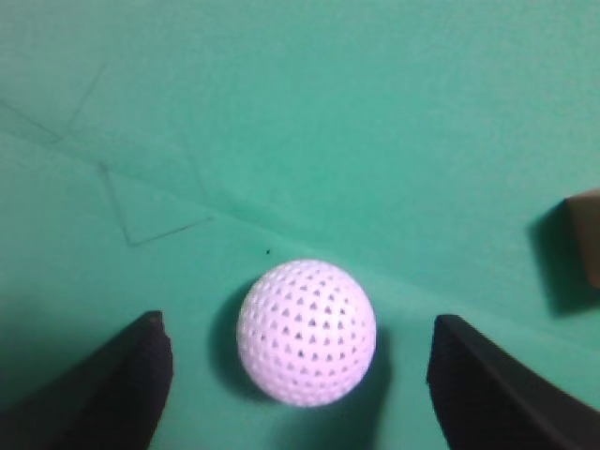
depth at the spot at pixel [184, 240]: 16.5 cm
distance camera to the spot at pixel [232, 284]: 16.4 cm
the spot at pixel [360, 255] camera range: 16.1 cm
